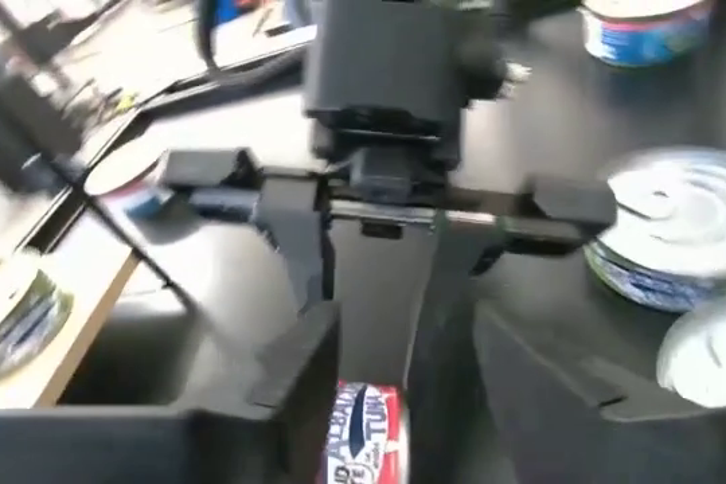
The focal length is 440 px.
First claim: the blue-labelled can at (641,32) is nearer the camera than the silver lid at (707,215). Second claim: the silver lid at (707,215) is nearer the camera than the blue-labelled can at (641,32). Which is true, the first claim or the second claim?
The second claim
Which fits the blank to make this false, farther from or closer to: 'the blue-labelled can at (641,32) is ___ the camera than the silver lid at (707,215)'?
Closer to
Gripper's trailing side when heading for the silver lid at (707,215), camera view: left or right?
Left
